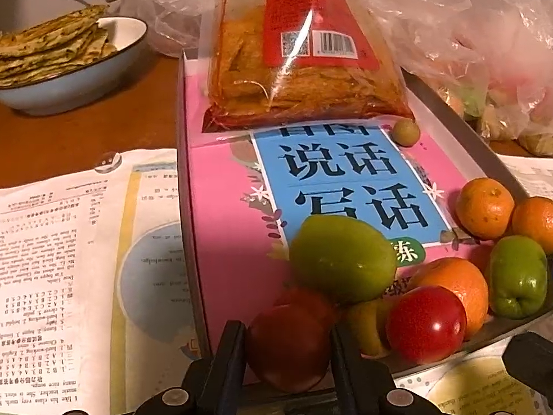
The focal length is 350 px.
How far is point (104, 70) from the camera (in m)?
0.245
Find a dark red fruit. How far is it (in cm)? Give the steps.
Position in the image: (290, 353)
Opposite edges: (286, 392), (290, 304)
Span in the image = sqrt((290 - 286)^2 + (392 - 304)^2) = 88 px
True span ≈ 2.9 cm
Depth = focal length * true span / span in the image = 350 * 2.9 / 88 = 11.5 cm
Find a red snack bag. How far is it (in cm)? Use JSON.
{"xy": [299, 23], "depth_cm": 22.2}
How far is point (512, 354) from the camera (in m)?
0.099
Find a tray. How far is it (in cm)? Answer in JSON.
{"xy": [456, 131], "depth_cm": 26.8}
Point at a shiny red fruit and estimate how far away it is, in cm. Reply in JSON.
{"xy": [425, 324], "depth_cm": 11.3}
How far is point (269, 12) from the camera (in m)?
0.228
